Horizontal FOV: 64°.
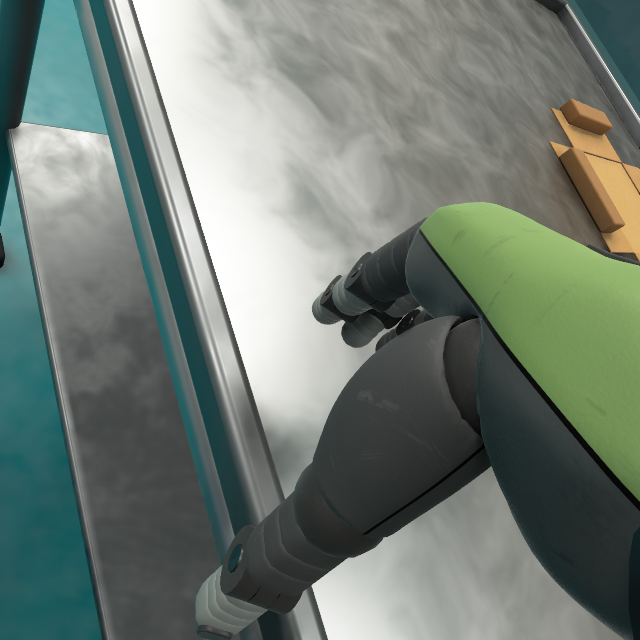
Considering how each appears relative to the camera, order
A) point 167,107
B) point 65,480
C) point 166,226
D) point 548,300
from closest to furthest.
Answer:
1. point 548,300
2. point 166,226
3. point 167,107
4. point 65,480

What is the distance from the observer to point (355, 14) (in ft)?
1.621

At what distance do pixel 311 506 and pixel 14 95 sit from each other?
806 millimetres

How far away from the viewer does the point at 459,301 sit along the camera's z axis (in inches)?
3.87

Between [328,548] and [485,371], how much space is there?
0.055m

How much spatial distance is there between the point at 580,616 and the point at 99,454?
535 millimetres

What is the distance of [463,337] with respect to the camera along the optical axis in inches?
3.52

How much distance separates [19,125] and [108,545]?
0.610 m

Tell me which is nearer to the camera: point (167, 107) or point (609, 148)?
point (167, 107)

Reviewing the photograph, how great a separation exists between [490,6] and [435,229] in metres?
0.814

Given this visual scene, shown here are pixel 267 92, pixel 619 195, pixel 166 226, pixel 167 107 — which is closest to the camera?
pixel 166 226

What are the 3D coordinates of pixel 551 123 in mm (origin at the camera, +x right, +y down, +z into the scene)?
(311, -264, 691)

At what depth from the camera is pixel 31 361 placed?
39.73 inches

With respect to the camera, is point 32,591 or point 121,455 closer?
point 121,455

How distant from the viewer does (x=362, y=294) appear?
0.178 meters

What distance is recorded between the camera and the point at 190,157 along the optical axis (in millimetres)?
292

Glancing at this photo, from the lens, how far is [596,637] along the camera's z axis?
310mm

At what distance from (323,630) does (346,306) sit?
4.79 inches

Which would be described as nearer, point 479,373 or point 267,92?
point 479,373

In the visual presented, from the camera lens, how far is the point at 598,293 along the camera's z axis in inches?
2.75

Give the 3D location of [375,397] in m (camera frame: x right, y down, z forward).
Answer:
(0.010, 0.014, 0.094)

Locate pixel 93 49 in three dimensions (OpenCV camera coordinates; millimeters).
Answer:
(-130, -156, 296)

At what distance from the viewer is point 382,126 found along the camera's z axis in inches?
16.95
